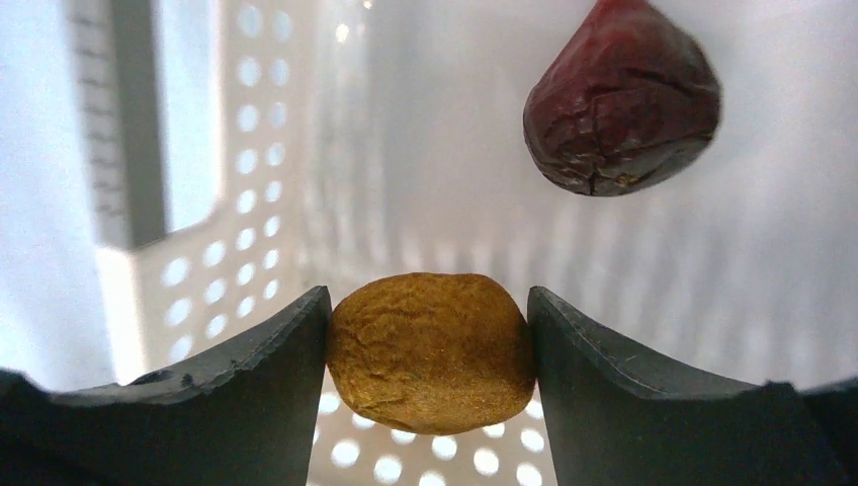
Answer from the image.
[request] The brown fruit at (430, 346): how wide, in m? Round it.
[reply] 0.06 meters.
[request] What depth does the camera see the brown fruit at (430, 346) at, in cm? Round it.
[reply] 12 centimeters.
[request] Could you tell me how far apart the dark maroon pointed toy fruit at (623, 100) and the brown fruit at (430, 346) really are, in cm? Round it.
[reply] 8 centimeters.
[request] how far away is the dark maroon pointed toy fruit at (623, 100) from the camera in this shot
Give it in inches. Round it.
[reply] 4 inches.
